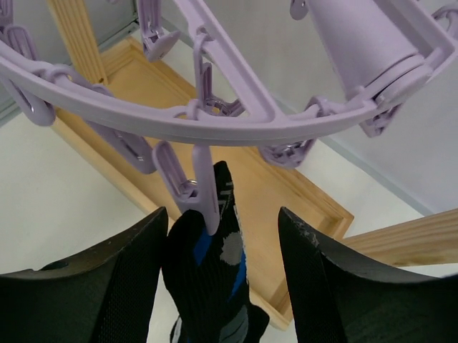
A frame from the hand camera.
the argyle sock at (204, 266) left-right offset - 8 mm to the left.
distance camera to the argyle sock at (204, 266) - 131 mm.
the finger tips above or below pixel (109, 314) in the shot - Above.
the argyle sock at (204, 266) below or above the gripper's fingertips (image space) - Below.
